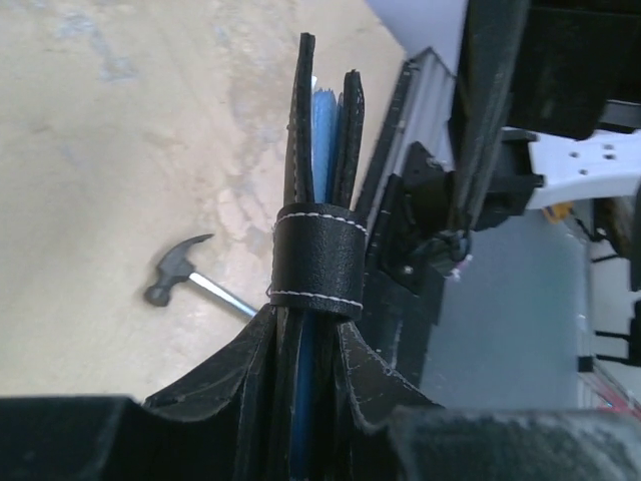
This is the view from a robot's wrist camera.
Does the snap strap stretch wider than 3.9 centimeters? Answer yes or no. No
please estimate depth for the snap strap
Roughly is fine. 9 centimeters
